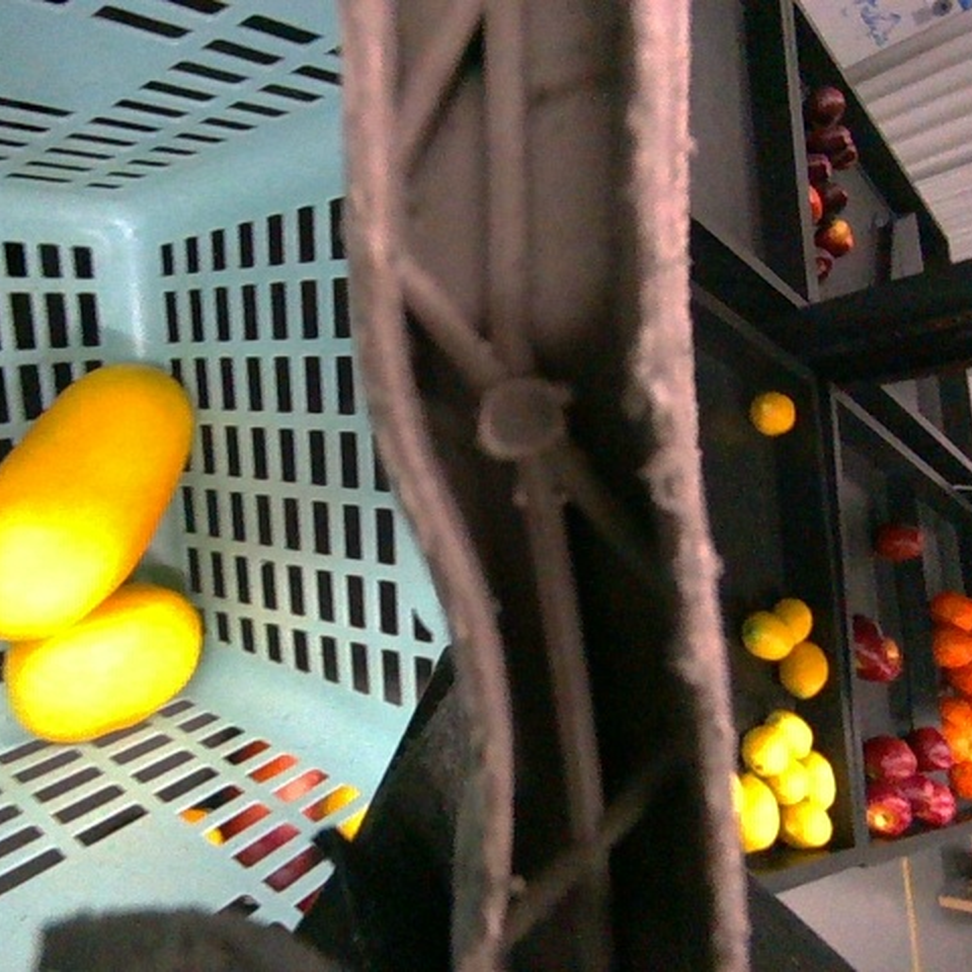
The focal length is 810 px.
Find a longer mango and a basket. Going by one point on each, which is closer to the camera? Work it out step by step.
Longer mango: at (61, 525), depth ≈ 25.8 cm
Basket: at (25, 193), depth ≈ 29.0 cm
Depths: 25.8 < 29.0
Closer to the camera: longer mango
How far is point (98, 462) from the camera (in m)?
0.273
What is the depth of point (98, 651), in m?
0.287
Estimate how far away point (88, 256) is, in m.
0.312
